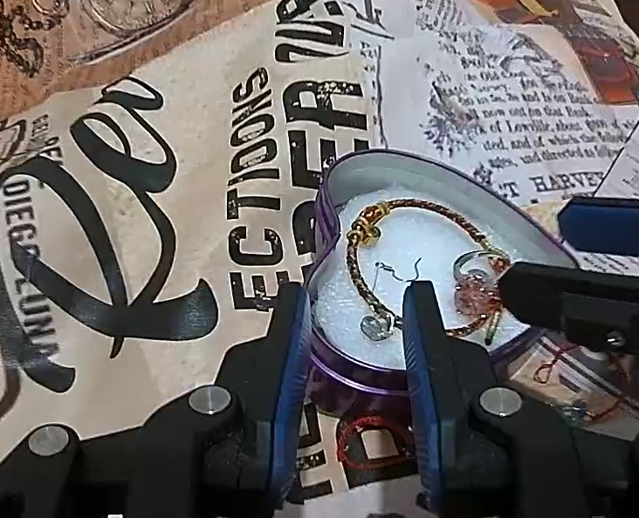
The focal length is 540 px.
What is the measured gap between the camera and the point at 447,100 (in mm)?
275

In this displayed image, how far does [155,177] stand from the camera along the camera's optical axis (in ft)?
0.814

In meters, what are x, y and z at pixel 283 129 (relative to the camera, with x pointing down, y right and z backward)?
(-0.058, -0.017, -0.238)

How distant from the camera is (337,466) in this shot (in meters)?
0.162

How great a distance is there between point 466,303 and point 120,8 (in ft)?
1.320

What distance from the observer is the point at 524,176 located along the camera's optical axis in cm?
24.8

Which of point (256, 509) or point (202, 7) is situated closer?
point (256, 509)

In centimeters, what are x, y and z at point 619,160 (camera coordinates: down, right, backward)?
(-4.9, 16.6, -26.1)

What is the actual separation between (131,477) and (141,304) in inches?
5.50

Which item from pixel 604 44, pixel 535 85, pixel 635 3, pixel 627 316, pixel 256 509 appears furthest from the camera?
pixel 635 3

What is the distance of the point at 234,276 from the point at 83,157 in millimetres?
99

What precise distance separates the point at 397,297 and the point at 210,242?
0.258 ft

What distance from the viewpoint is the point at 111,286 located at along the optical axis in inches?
8.48

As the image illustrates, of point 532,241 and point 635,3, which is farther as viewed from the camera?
point 635,3

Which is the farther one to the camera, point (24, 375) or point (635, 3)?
point (635, 3)

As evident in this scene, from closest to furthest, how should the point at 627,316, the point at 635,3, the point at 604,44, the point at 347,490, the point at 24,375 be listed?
the point at 627,316 < the point at 347,490 < the point at 24,375 < the point at 604,44 < the point at 635,3

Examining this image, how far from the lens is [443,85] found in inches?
11.00

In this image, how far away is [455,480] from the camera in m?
0.074

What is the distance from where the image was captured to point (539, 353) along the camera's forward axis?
0.638ft

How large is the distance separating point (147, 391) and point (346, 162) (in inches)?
4.49

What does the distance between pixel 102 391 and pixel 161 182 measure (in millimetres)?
106

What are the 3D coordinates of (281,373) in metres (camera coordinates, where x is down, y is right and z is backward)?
(0.020, -0.007, -0.093)

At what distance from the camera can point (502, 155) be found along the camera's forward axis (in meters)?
0.256
